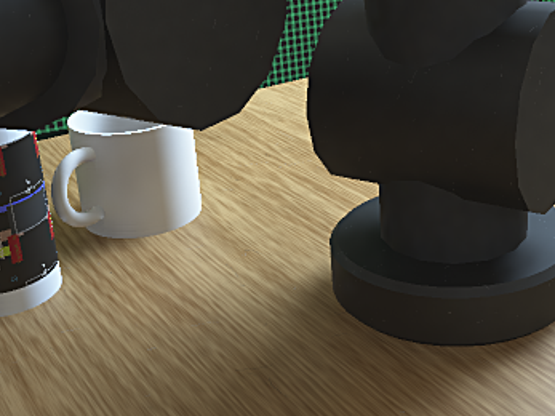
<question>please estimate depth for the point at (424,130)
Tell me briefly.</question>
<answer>Close to 457mm.</answer>
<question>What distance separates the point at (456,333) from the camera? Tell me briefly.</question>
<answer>That's 482mm.</answer>
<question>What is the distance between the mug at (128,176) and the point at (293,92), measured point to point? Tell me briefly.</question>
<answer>I'd say 335mm.</answer>
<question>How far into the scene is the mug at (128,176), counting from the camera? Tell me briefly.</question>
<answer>Somewhere near 626mm.</answer>
